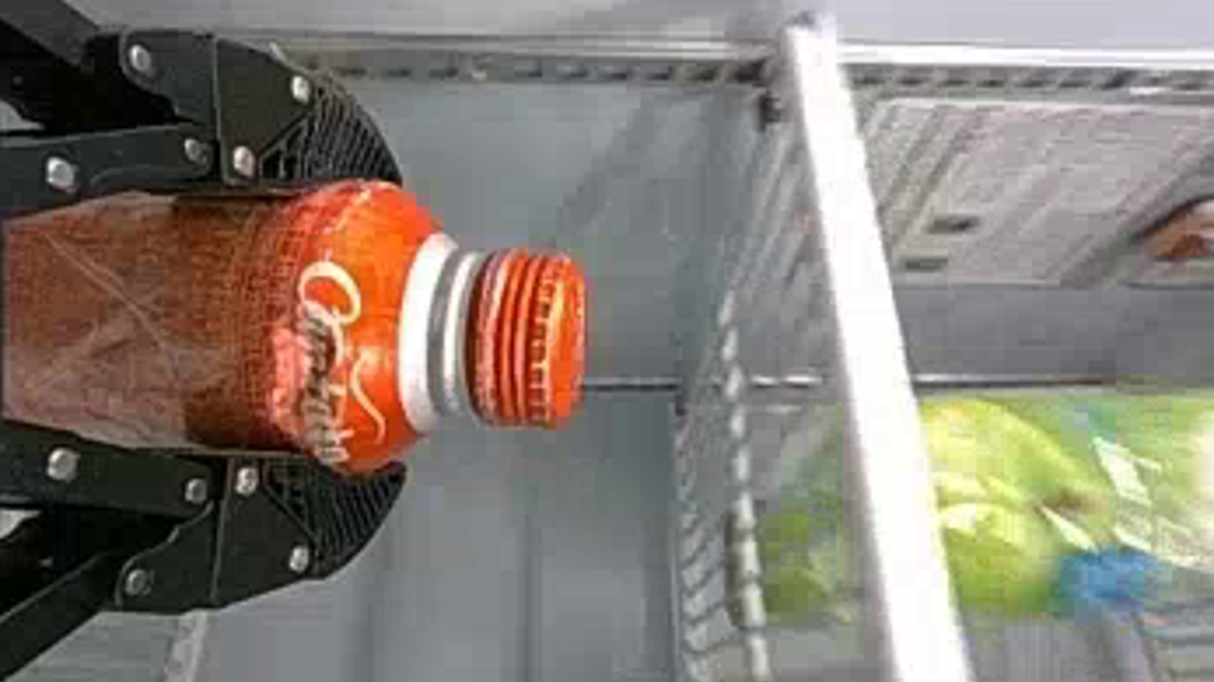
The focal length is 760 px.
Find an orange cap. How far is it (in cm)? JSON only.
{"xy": [526, 344], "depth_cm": 15.5}
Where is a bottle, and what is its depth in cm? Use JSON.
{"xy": [267, 323], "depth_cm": 13.7}
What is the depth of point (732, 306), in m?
0.348
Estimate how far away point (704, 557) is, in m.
0.438
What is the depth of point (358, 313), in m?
0.142
